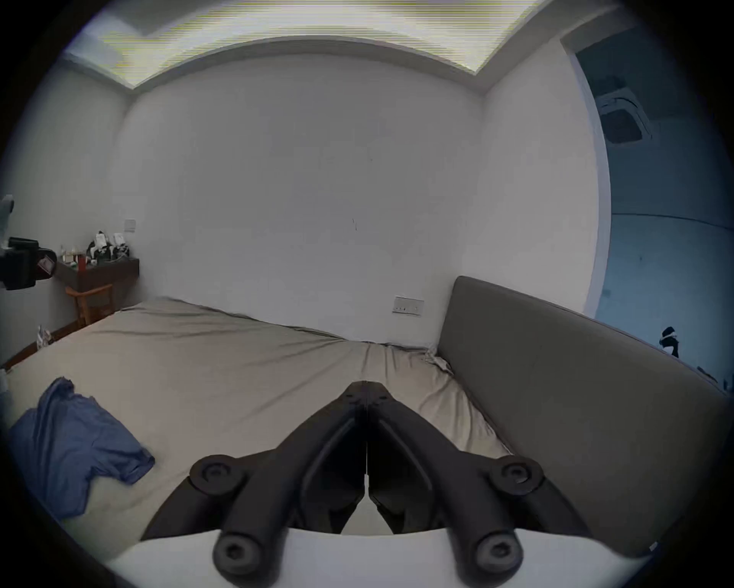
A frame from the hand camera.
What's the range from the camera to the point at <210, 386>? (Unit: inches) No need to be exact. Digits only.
23

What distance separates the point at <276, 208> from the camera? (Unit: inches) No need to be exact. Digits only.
43

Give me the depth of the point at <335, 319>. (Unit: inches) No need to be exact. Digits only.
50

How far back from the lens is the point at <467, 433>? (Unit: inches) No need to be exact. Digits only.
24

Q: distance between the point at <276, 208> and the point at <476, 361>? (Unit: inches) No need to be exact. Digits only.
51

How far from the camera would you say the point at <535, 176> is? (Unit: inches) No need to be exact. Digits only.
27

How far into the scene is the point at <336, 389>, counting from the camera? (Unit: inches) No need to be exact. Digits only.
31

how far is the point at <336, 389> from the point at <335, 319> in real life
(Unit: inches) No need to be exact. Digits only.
21

